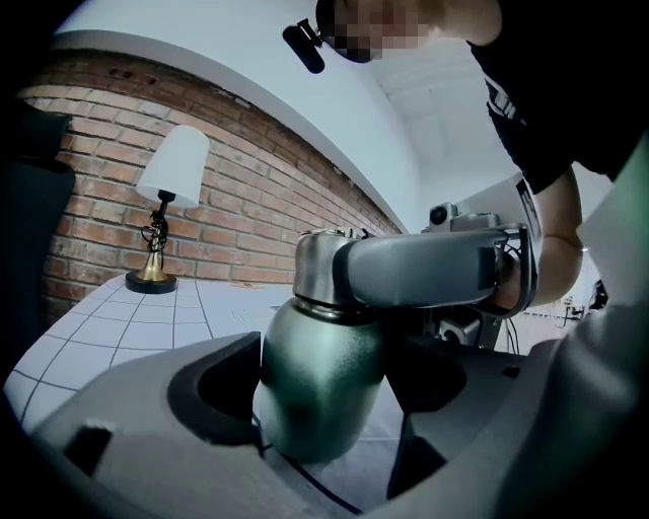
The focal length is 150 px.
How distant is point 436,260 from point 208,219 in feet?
1.86

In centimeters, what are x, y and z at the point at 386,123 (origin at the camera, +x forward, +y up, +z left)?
(111.7, 128.2, -59.0)

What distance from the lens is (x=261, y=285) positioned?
0.56 metres

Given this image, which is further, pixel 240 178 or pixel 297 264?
pixel 240 178

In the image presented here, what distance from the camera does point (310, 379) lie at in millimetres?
61

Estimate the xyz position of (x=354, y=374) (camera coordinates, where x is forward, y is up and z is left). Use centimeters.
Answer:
(6.4, -5.8, -1.5)

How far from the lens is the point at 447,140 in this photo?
1.72 meters

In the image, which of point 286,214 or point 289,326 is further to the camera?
point 286,214

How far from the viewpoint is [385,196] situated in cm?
110.1

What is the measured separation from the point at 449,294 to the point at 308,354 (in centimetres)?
6.4

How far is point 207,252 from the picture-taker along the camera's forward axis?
0.42m

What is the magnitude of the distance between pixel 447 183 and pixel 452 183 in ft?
0.30

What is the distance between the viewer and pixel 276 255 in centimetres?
62.2

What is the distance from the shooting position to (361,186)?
0.96 m

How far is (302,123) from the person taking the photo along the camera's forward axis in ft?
1.67

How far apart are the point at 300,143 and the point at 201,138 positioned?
51.5 cm

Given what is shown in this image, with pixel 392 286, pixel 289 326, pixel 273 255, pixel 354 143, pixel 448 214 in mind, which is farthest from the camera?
pixel 354 143

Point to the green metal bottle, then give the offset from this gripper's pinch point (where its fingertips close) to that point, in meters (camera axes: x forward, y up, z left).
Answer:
[319, 375], offset (-0.048, -0.002, 0.010)
